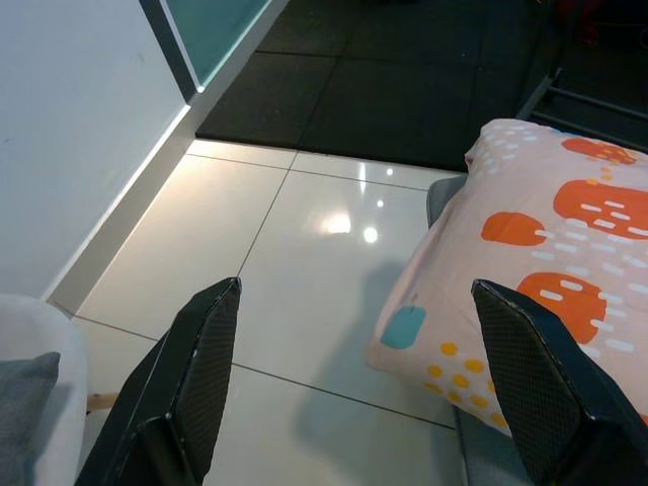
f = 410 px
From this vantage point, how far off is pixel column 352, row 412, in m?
~0.814 metres
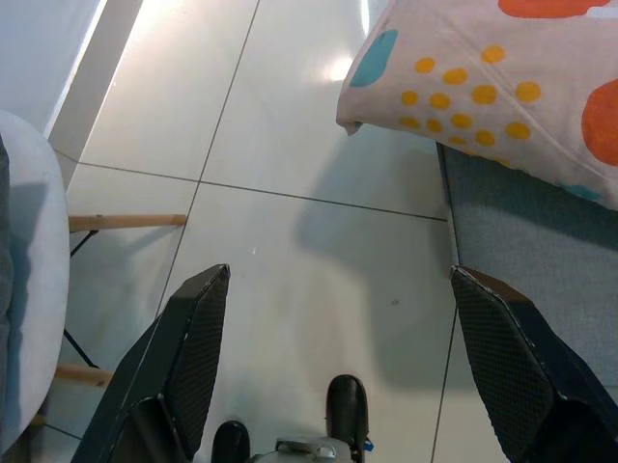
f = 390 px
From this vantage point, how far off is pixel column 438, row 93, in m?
~0.315 metres
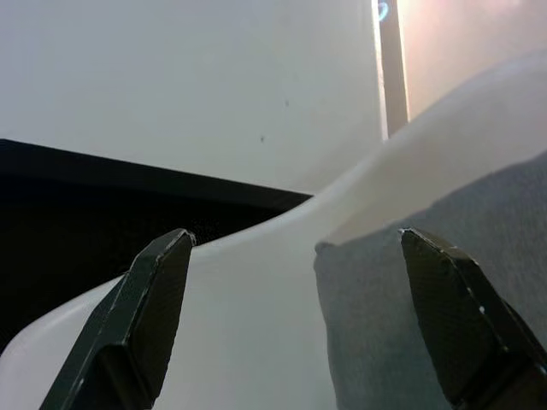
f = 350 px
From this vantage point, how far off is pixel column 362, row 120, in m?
~0.814 metres
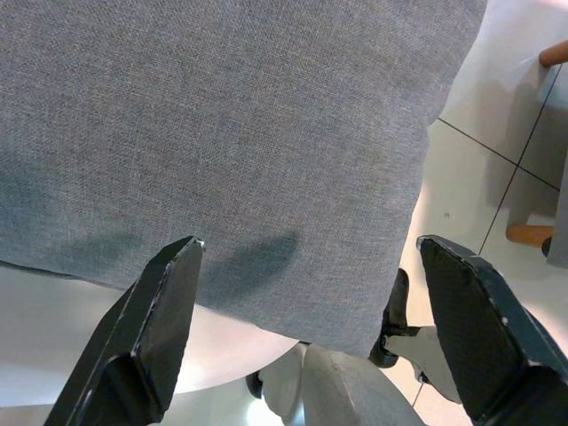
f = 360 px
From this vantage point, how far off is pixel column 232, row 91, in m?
~0.148 metres
